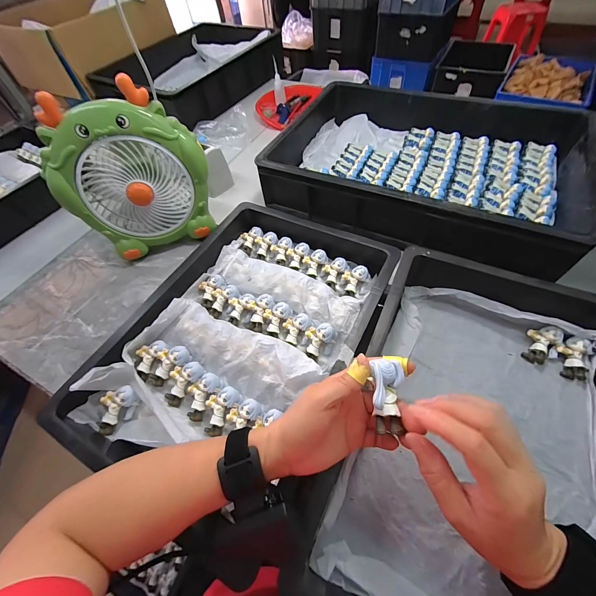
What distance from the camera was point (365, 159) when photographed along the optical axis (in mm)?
652

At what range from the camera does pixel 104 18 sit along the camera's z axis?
911 mm

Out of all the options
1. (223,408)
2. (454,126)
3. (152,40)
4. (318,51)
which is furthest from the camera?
(318,51)

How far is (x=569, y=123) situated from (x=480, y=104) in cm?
17.6

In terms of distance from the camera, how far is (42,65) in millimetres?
871

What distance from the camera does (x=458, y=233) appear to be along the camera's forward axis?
0.476 m

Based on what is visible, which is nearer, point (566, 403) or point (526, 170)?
point (566, 403)

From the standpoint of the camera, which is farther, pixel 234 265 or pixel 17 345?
pixel 17 345

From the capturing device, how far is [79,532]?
0.722 feet

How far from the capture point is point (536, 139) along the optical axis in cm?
61.6

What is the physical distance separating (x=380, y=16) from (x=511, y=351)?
2.219 meters

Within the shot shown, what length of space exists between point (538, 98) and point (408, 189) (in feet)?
5.602

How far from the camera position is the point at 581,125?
56.0cm

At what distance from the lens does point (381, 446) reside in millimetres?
263

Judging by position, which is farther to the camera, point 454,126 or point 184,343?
point 454,126

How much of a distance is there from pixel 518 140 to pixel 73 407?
0.971 metres

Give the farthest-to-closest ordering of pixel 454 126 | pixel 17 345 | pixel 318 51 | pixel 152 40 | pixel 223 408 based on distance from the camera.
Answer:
1. pixel 318 51
2. pixel 152 40
3. pixel 454 126
4. pixel 17 345
5. pixel 223 408

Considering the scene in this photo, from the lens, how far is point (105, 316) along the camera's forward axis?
0.555 metres

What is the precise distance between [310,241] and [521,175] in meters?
0.464

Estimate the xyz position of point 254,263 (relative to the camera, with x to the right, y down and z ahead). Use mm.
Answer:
(-77, -62, 501)

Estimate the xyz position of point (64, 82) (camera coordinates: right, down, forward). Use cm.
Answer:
(-77.8, -71.5, 93.4)

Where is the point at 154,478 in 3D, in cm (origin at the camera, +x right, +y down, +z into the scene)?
(-12.3, 15.5, 24.0)

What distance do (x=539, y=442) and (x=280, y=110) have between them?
1.003m
